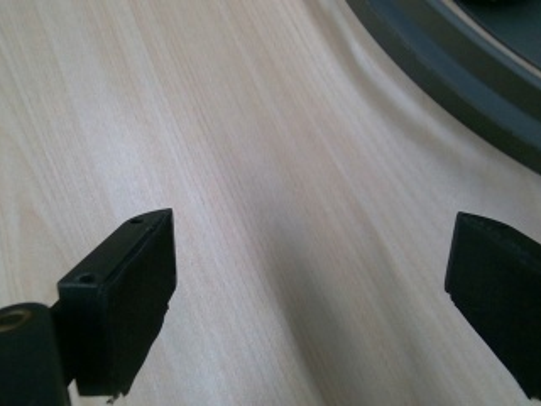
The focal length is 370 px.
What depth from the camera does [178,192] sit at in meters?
0.153

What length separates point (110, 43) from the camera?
0.168 metres

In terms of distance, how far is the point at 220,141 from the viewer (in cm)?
15.3

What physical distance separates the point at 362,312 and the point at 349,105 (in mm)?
81

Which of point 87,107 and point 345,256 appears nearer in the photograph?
point 345,256

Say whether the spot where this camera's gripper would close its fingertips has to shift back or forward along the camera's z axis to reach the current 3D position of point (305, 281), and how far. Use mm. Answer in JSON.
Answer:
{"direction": "forward", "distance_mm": 28}

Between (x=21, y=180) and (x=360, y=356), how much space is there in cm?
16.1

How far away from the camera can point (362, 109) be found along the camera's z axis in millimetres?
147

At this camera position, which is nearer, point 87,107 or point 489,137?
point 489,137

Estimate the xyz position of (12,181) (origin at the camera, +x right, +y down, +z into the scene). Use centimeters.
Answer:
(-11.5, -0.9, 16.5)

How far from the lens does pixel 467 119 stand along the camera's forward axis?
0.138 m

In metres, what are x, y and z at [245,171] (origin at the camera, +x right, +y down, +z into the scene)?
(-0.010, -0.013, 0.150)

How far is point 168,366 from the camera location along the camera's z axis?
0.469 ft

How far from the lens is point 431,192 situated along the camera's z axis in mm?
138

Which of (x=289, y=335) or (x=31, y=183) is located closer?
(x=289, y=335)

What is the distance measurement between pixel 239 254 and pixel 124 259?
0.087m

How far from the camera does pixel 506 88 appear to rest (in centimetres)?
10.9

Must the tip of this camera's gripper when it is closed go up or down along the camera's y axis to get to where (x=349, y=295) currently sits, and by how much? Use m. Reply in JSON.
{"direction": "down", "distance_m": 0.028}

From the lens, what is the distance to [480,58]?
0.108 meters

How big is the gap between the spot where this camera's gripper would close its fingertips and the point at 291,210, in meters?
0.033

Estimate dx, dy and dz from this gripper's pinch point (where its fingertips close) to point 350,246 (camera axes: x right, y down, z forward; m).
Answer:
(0.020, 0.010, 0.027)

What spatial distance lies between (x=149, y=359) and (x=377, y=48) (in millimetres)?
155

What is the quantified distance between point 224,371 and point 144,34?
14.8 cm

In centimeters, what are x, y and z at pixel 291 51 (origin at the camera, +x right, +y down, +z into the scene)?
(0.9, -6.4, 15.5)

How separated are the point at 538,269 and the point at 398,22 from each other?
10.2cm
